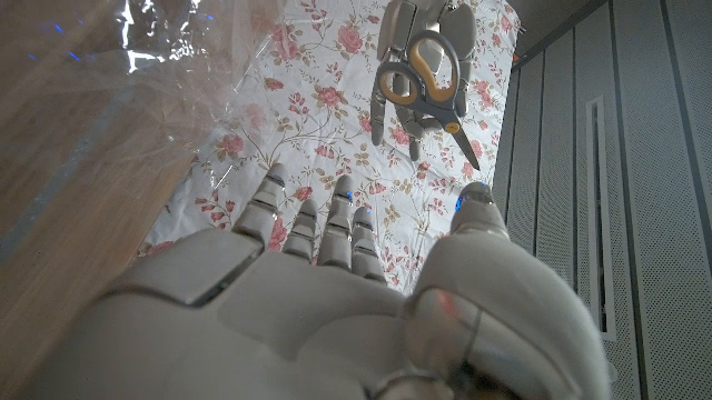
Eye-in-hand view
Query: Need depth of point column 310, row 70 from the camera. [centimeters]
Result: around 70.0 centimeters
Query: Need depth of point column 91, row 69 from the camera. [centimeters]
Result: around 22.3 centimeters
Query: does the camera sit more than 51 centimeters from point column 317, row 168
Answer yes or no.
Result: yes
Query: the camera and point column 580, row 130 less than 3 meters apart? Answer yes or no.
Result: yes
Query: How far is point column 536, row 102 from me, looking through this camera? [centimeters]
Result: around 176.5 centimeters
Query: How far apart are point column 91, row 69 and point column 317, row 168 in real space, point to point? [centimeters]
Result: around 46.2 centimeters
